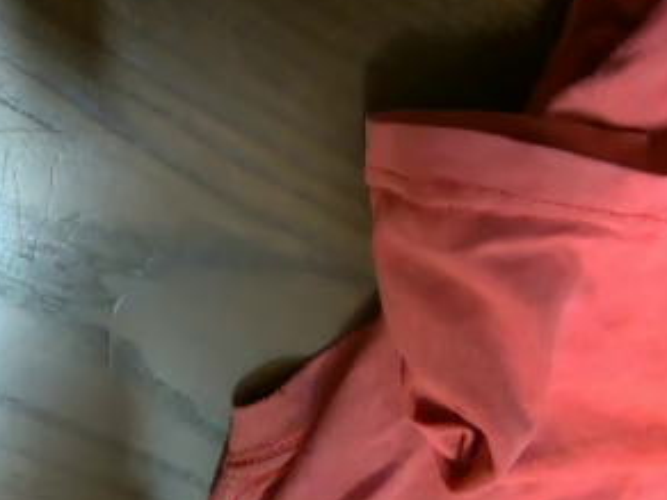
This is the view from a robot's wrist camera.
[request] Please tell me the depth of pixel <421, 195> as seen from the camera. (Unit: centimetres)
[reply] 19.1 cm
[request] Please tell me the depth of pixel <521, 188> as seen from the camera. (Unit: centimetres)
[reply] 19.0 cm
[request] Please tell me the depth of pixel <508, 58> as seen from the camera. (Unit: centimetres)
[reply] 19.6 cm
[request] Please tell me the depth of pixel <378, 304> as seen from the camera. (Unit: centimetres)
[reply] 21.6 cm
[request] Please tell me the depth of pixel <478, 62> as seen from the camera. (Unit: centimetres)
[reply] 19.4 cm
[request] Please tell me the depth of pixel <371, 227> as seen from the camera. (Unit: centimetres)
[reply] 20.4 cm
